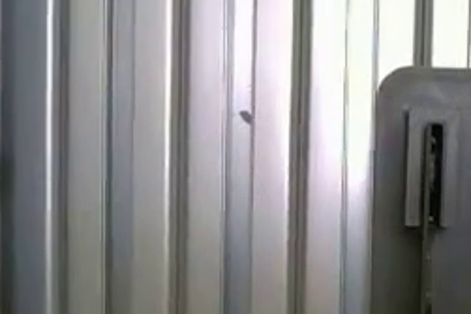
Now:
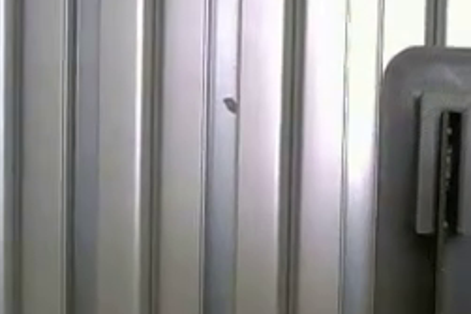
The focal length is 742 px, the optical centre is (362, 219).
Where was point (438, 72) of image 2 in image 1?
[423, 89]
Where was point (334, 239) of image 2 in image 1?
[336, 238]
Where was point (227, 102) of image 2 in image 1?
[243, 114]
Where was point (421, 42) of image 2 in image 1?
[410, 63]
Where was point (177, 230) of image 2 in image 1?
[200, 225]
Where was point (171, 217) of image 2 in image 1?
[196, 214]
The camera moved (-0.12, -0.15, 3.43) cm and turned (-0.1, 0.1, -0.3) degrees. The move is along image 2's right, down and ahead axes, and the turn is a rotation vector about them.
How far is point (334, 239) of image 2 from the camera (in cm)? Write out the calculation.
Match in image 1: (336, 238)
Lens distortion: small
Corrected for the turn = (336, 238) rotated by (0.1, -0.1, 0.3) degrees = (335, 237)
Parallax in y = 237 - 239 = -2 px, too small to triangulate
Depth ≈ 21.1 cm
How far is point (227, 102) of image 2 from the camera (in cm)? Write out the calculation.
Match in image 1: (243, 114)
Lens distortion: small
Corrected for the turn = (243, 114) rotated by (0.1, -0.1, 0.3) degrees = (242, 112)
Parallax in x = 242 - 227 = 15 px
Pixels from centre = 242 - 362 = -120 px
Depth = (focal length × move right - pixels from centre × move ahead) / parallax = (742 × (-0.12) - (-120) × 3.43) / 15 = (-89.04 - (-411.6)) / 15 = 322.56 / 15 = 21.5 cm
